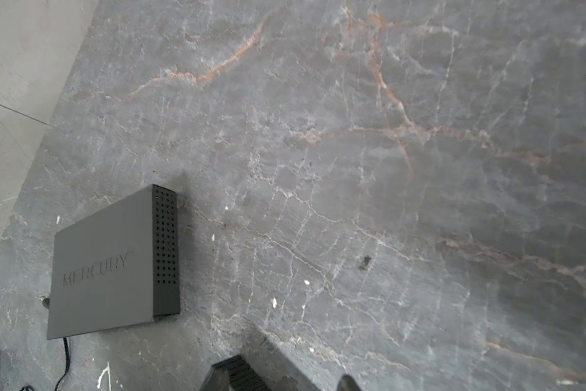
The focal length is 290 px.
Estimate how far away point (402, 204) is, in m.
0.164
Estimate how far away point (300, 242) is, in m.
0.191
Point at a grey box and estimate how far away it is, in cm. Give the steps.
Position in the image: (116, 252)
Opposite edges: (109, 205), (113, 327)
Apparent size = √((113 - 109)² + (327 - 205)²) = 122 px
Actual size ≈ 10.2 cm
Distance = focal length · actual size / apparent size = 290 · 10.2 / 122 = 24.2 cm
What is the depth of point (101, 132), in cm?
35.4
